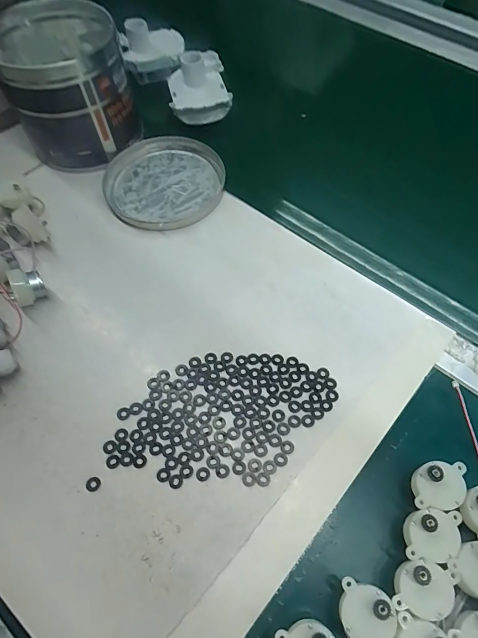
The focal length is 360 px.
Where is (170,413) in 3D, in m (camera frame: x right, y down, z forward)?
(-0.055, 0.079, 0.289)

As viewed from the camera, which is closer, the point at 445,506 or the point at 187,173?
the point at 445,506

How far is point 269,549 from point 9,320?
298 millimetres

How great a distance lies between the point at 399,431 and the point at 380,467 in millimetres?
34

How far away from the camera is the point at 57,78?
37.4cm

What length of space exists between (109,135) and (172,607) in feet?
1.444

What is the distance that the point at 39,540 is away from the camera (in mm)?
239

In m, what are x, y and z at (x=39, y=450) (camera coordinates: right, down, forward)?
(-0.153, 0.104, 0.273)

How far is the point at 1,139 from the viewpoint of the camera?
469mm

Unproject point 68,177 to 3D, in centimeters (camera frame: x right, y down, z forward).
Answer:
(-18.8, -15.2, 44.1)

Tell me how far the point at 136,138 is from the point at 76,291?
0.204 meters

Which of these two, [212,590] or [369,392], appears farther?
[369,392]

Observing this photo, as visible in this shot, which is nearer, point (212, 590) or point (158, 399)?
point (212, 590)

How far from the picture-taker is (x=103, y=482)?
0.262 m

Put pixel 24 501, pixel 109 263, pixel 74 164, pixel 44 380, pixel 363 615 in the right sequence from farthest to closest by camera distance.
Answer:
1. pixel 74 164
2. pixel 109 263
3. pixel 44 380
4. pixel 24 501
5. pixel 363 615

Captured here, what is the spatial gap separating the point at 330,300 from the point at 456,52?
49.8cm

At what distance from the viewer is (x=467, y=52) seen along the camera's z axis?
0.584m

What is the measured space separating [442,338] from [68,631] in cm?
36.0

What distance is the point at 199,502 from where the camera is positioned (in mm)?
251

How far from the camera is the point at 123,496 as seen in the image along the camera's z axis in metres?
0.255

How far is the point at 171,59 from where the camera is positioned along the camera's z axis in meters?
0.507

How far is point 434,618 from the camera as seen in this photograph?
18.7cm

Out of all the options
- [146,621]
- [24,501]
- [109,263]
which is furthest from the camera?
[109,263]
